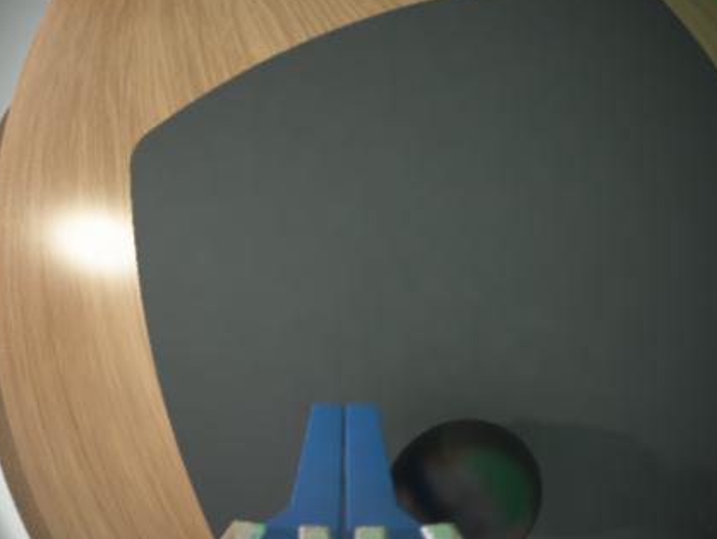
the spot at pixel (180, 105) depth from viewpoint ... 7.3in
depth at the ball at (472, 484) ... 3.0in
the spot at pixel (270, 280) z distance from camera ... 6.0in
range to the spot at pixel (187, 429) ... 6.0in
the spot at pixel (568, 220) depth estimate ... 5.0in
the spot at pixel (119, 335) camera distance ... 6.8in
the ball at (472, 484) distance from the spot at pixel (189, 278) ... 6.2in
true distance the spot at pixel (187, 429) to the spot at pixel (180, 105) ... 7.9in
